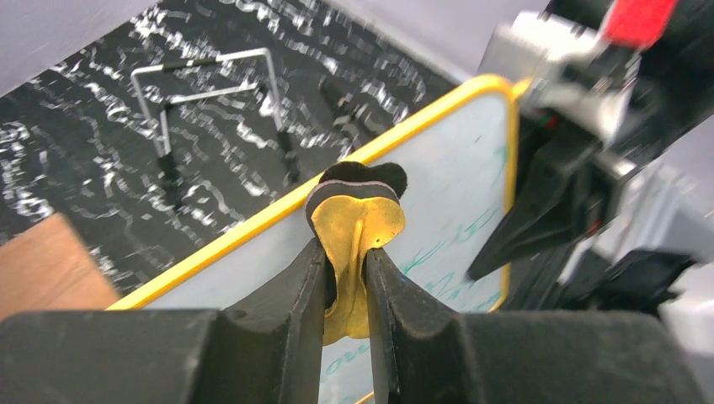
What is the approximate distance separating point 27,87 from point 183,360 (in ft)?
2.219

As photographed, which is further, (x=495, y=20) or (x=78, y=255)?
(x=495, y=20)

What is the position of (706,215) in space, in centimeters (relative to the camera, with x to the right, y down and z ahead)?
(50.8, 1.5, 51.3)

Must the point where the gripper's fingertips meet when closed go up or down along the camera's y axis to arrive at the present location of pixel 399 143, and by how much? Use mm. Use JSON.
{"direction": "up", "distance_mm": 42}

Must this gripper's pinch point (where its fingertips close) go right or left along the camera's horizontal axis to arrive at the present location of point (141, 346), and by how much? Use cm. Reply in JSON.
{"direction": "left", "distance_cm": 1.6}

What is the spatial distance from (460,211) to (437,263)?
0.148 ft

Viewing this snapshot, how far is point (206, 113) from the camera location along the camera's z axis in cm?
51.6

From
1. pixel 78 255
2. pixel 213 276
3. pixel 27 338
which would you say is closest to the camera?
pixel 27 338

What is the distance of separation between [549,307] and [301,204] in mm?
417

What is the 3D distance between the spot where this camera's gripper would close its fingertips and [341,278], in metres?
0.022

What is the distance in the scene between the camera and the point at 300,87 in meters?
0.549

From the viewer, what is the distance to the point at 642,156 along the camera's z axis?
0.694 ft

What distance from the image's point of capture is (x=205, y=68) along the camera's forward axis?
548 mm

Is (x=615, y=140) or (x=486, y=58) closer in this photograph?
(x=486, y=58)

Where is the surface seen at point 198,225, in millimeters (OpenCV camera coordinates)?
(-188, 24, 448)

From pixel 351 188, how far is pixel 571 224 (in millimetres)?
186

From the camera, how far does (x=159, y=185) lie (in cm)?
46.5

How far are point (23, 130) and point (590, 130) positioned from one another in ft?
2.092

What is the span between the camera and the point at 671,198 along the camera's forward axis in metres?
0.523

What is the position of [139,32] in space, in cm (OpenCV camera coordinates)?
(-33.3, -27.3, 56.8)

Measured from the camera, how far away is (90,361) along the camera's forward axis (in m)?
0.031

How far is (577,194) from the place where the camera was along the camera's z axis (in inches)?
8.35

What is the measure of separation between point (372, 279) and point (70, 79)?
24.44 inches

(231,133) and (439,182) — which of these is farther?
(231,133)

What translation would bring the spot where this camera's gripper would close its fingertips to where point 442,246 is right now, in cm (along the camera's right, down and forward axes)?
(5.9, 0.7, 7.6)

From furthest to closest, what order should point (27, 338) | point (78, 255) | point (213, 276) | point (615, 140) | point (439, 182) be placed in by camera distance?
point (78, 255) > point (615, 140) > point (439, 182) > point (213, 276) > point (27, 338)

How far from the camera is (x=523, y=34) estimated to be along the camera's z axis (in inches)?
6.38
